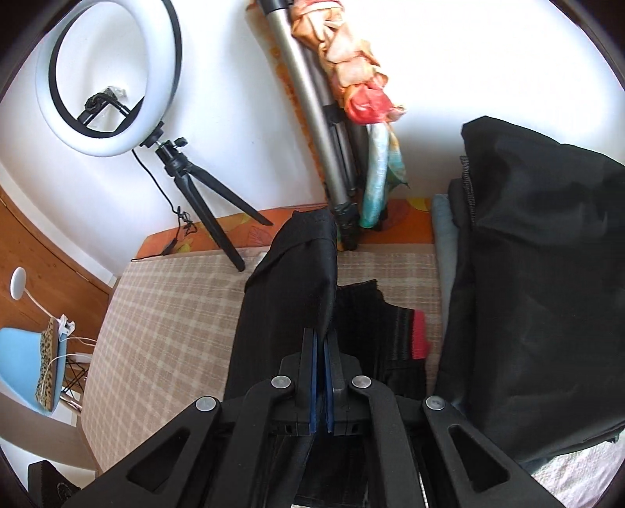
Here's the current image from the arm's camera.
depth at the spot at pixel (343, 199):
231 millimetres
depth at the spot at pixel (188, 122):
259 millimetres
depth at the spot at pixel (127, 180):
395 millimetres
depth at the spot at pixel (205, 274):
365 millimetres
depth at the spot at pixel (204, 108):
238 millimetres
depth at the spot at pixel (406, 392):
177 millimetres
